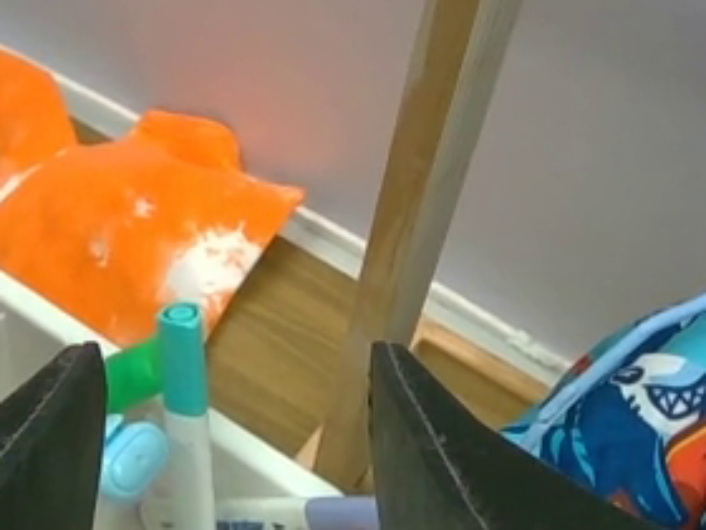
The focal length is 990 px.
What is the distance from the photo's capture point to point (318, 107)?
2.197ft

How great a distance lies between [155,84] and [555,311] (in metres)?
0.340

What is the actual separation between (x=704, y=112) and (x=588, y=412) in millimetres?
314

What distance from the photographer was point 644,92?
538mm

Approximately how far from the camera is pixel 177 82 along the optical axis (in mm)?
730

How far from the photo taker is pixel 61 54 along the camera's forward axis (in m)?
0.784

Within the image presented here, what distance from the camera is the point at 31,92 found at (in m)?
0.667

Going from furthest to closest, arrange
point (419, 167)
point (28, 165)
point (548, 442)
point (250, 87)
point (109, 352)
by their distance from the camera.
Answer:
point (250, 87) > point (28, 165) > point (419, 167) > point (109, 352) > point (548, 442)

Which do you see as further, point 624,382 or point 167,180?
point 167,180

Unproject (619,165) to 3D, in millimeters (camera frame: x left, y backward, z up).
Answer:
(-150, -574, 57)

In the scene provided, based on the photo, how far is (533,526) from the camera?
0.083 m

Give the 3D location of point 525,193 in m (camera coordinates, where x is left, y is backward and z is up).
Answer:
(-0.106, -0.622, 0.045)

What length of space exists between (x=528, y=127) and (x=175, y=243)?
0.233 meters

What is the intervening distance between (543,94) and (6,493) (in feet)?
1.688

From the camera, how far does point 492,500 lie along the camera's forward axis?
89 mm

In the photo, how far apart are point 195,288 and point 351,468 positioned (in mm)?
182

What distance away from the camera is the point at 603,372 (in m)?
0.285

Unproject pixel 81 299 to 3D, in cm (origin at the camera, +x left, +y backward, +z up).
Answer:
(16.0, -57.5, -2.0)

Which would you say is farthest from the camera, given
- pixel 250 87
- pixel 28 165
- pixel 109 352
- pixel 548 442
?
pixel 250 87

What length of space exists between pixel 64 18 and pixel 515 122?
37.6 centimetres

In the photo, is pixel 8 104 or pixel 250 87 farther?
pixel 250 87

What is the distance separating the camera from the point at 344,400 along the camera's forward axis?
17.76 inches

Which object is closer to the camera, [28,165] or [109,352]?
[109,352]
